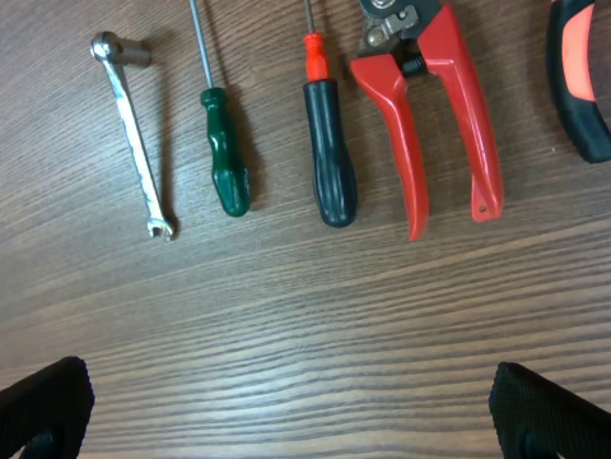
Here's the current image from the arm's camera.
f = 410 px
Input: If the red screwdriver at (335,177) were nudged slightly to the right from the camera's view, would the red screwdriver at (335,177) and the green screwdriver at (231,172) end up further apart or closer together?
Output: further apart
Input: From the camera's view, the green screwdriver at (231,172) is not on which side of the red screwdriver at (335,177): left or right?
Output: right
